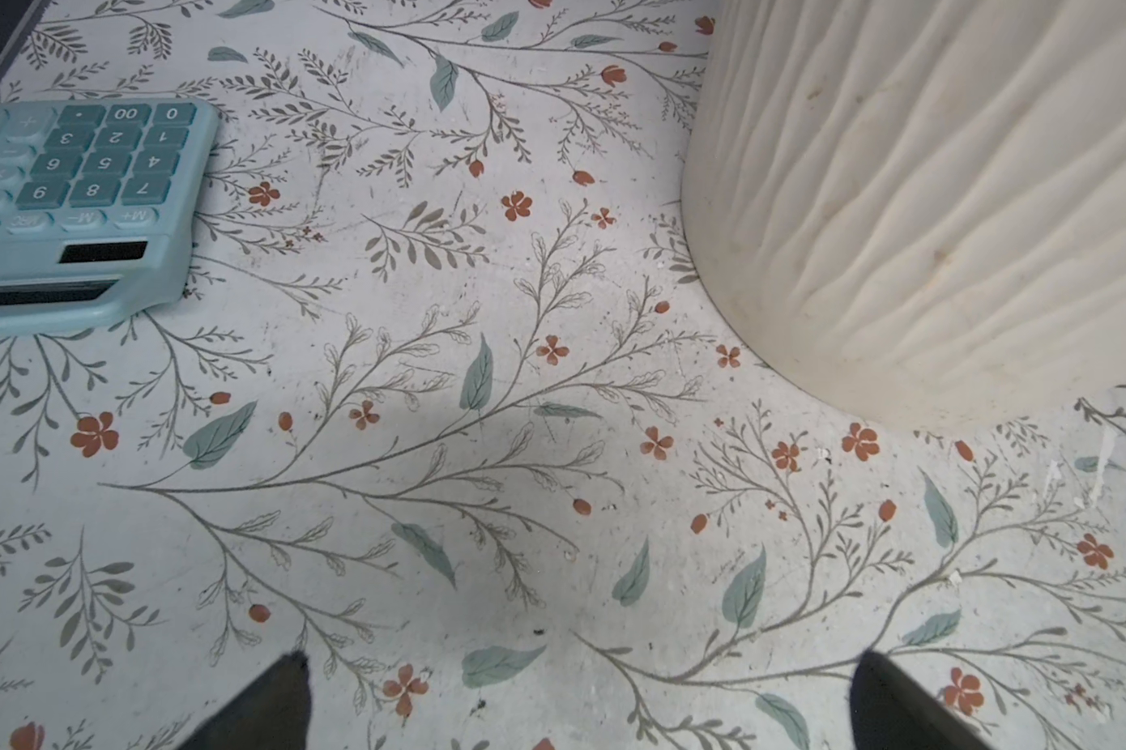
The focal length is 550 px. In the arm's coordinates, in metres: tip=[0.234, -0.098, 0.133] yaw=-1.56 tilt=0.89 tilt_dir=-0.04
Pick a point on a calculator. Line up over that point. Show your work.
Calculator: at (39, 227)
Spot straight below the gripper: (554, 665)
Gap right in the picture ≈ -0.223 m
Gap up in the picture ≈ 0.161 m
Picture right, in the arm's axes = (cos(yaw), sin(yaw)) = (cos(-1.56), sin(-1.56)) = (0.011, -1.000)
Picture up, in the arm's axes = (-sin(yaw), cos(yaw)) = (1.000, 0.011)
Move = gap right · picture right + gap up · picture up = -0.223 · (0.011, -1.000) + 0.161 · (1.000, 0.011) = (0.159, 0.225) m
New position = tip + move = (0.234, -0.098) + (0.159, 0.225) = (0.393, 0.127) m
Distance to move = √(0.159² + 0.225²) = 0.276 m
Lined up before the move (within 0.02 m)? 0.276 ≥ 0.02, so no
